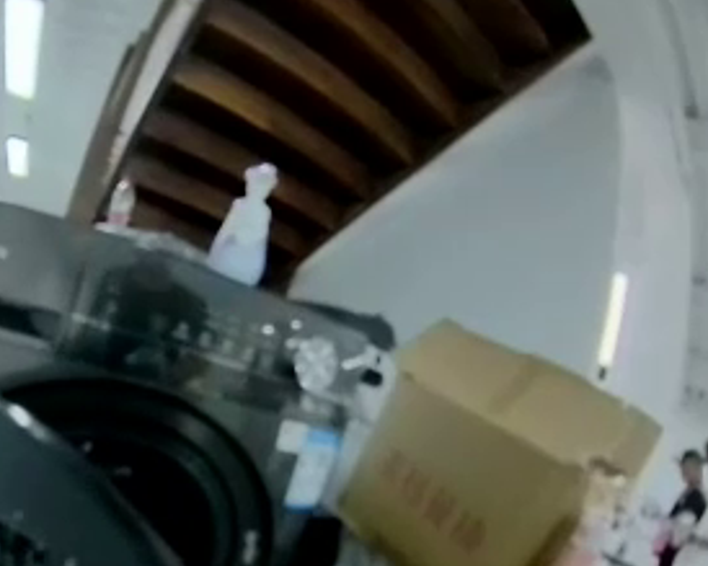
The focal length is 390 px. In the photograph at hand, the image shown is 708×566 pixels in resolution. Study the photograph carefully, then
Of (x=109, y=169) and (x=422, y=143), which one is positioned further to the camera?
(x=422, y=143)

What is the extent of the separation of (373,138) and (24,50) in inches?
80.09

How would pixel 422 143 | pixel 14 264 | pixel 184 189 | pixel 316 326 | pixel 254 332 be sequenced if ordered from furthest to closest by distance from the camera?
pixel 422 143
pixel 184 189
pixel 316 326
pixel 254 332
pixel 14 264

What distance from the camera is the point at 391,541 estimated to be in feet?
2.893

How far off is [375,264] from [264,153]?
79.6cm

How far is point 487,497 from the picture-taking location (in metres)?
0.791

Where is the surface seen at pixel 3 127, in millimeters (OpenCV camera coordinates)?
(-2980, -1747, 2704)

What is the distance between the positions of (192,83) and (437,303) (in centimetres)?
138.8

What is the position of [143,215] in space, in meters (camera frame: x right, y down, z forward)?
(-1.077, -0.419, 1.934)

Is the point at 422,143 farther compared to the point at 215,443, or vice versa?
the point at 422,143

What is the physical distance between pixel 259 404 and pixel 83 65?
2869 millimetres

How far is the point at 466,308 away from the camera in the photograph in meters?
1.815

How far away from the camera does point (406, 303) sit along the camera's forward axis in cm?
201.0

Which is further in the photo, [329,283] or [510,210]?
[329,283]

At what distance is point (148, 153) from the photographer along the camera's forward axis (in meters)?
1.753

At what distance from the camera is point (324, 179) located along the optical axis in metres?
2.150

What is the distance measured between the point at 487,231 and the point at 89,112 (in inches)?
113.87

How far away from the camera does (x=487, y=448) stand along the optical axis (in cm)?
83.5

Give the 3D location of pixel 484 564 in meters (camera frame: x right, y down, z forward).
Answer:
(0.320, 0.539, 0.721)

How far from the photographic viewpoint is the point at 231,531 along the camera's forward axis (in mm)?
409

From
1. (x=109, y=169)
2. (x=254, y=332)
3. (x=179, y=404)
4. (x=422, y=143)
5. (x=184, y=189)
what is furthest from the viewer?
(x=422, y=143)

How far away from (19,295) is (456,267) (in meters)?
1.811

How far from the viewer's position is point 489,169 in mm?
1969
